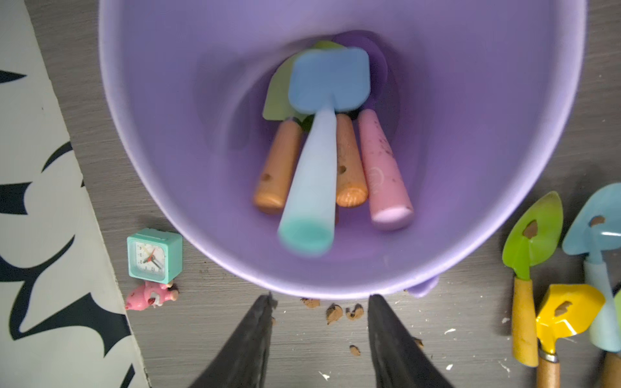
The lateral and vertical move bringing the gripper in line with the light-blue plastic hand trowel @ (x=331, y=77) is 1.1 cm to the right and 8.3 cm up.
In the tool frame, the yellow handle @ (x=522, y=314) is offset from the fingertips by 26.1 cm to the right, 17.2 cm down and 11.4 cm forward.
